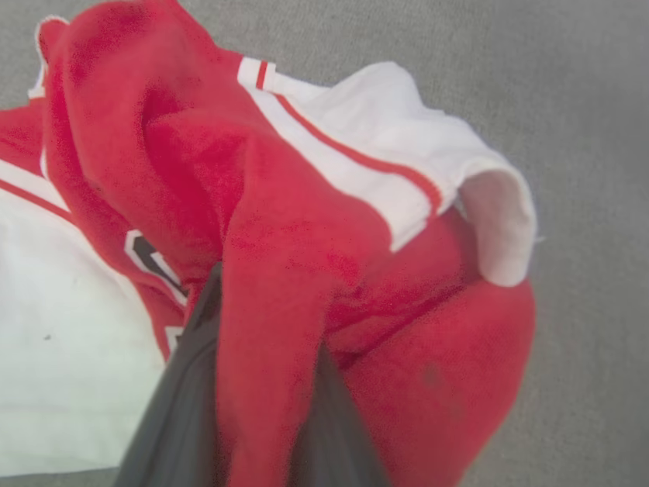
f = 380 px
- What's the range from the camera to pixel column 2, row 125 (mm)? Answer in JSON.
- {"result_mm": 155}
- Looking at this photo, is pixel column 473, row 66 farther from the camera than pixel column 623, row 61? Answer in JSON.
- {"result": false}
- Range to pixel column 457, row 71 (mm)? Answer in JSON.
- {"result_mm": 241}
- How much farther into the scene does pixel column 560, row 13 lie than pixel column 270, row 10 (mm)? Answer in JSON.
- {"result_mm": 58}
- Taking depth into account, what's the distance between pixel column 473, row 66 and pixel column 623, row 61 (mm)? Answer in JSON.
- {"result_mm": 128}
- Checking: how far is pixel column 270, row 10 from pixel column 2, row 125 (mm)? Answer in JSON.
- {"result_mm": 167}
